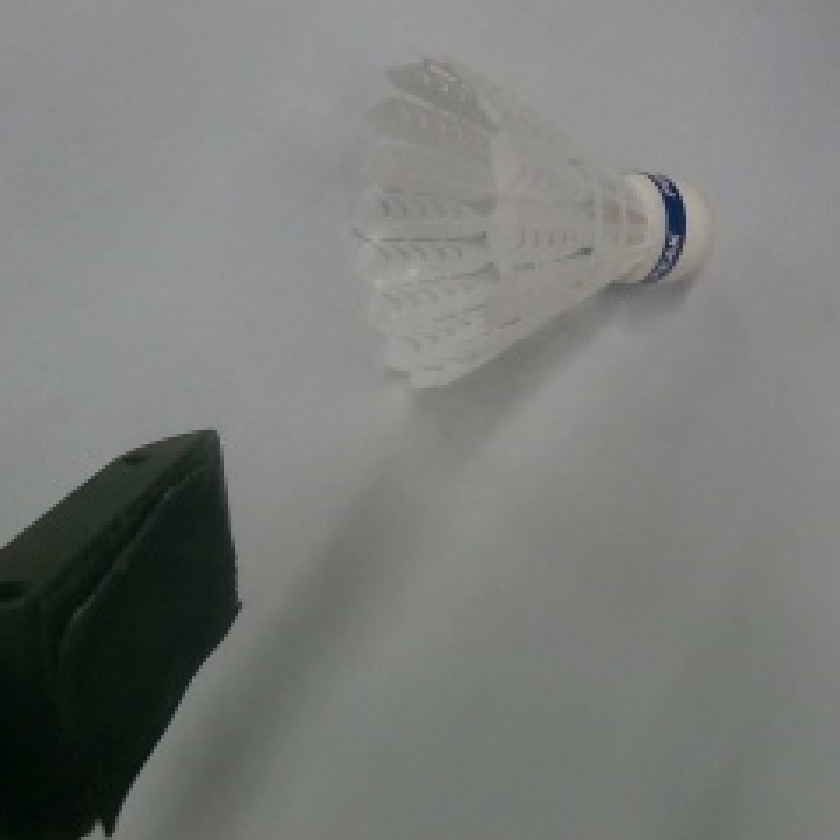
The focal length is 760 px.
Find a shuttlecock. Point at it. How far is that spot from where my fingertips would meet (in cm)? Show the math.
Where the fingertips would meet: at (545, 470), depth ≈ 11.4 cm
Shuttlecock: at (502, 225), depth ≈ 13.2 cm
Ahead = object depth - fingertip depth = 13.2 - 11.4 = 1.8 cm
Right of the fingertips ≈ -0.6 cm
Down from the fingertips ≈ -4.1 cm
Total distance = sqrt(ahead^2 + right^2 + down^2) = sqrt(1.8^2 + (-0.6)^2 + (-4.1)^2) = 4.5 cm
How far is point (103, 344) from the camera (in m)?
0.16
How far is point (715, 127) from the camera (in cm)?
21.5
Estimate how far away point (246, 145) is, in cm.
18.2
